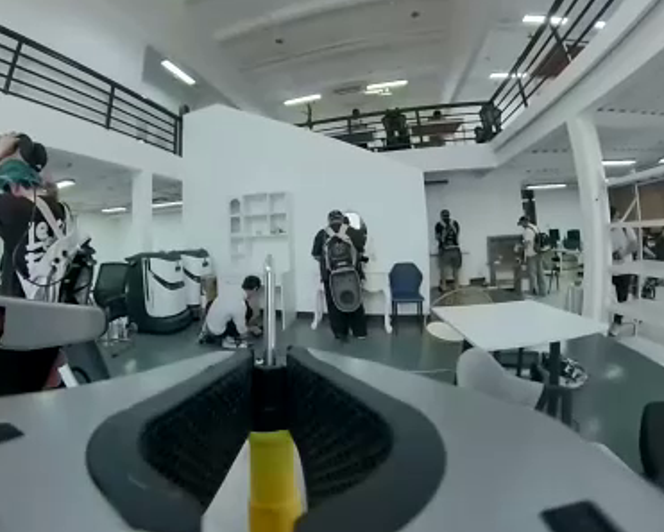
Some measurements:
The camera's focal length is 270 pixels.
Input: I want to know how far pixel x=412, y=235 is from the camera.
[1] 21 ft [2] 12 ft [3] 7 ft [4] 4 ft
Output: 2
Input: Guess how far pixel x=285, y=171 is from the lens.
[1] 12 ft [2] 8 ft
Output: 1
Input: In terms of distance from the camera, by what margin does pixel x=255, y=11 exceed pixel x=108, y=22?
[1] 10 ft [2] 5 ft
Output: 2
Input: Camera distance of pixel x=127, y=102?
[1] 9 ft [2] 17 ft
Output: 1
